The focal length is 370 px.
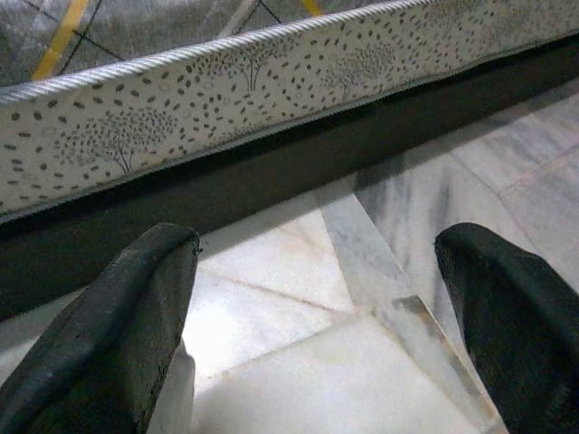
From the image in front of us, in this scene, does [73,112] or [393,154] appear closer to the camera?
[73,112]

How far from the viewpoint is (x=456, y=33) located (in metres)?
0.49

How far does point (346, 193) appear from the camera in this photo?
0.72 m

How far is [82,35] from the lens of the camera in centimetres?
25.9

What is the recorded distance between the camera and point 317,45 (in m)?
0.37

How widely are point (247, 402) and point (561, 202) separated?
77.2 cm

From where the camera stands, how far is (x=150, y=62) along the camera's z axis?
0.29 m

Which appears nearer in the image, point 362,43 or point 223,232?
point 362,43

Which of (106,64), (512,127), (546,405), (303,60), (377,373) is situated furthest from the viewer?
(512,127)

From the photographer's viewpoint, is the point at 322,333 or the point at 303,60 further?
the point at 322,333

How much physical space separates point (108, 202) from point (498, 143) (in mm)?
836

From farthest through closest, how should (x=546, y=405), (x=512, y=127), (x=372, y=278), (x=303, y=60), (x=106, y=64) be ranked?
(x=512, y=127) → (x=372, y=278) → (x=303, y=60) → (x=106, y=64) → (x=546, y=405)

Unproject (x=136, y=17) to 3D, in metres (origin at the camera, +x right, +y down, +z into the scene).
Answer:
(-0.114, -0.145, 0.271)

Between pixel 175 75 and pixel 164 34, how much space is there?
0.03 m

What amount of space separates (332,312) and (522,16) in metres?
0.54

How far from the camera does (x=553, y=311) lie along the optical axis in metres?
0.06

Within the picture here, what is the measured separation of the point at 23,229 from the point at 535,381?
1.434 feet

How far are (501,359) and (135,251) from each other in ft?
0.25

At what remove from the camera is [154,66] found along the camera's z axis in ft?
0.97

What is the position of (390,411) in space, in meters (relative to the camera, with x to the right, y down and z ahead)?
(0.149, 0.295, 0.549)

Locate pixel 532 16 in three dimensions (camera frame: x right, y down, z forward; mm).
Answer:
(371, -304, 566)

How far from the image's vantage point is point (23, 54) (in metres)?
0.25

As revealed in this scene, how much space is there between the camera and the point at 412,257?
678mm
